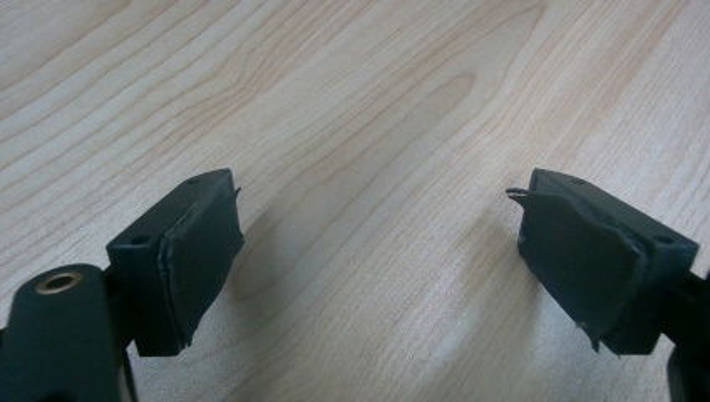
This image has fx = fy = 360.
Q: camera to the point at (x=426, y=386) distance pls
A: It's 8.9 centimetres away.
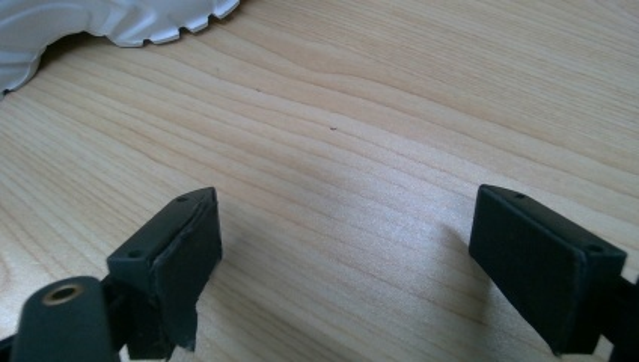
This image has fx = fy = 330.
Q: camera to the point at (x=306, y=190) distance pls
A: It's 11.4 centimetres away.
